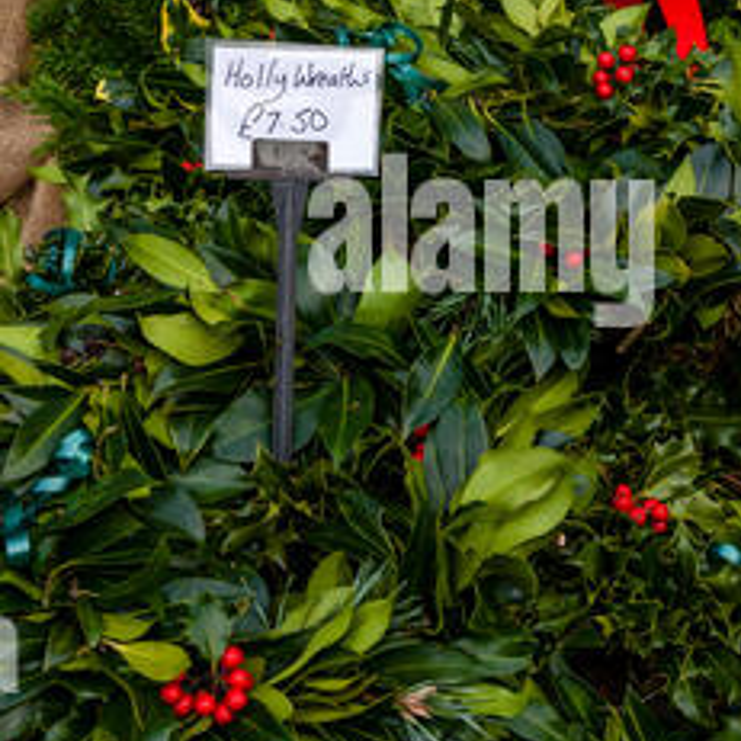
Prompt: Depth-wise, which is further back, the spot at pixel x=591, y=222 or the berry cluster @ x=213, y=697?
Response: The spot at pixel x=591, y=222.

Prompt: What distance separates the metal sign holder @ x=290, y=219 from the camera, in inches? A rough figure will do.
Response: 36 inches.

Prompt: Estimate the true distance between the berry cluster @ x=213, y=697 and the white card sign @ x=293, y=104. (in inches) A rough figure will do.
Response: 11 inches.

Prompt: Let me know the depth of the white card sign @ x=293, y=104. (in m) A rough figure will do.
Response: 0.90 meters.

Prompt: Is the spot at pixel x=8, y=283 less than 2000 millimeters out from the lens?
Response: Yes.

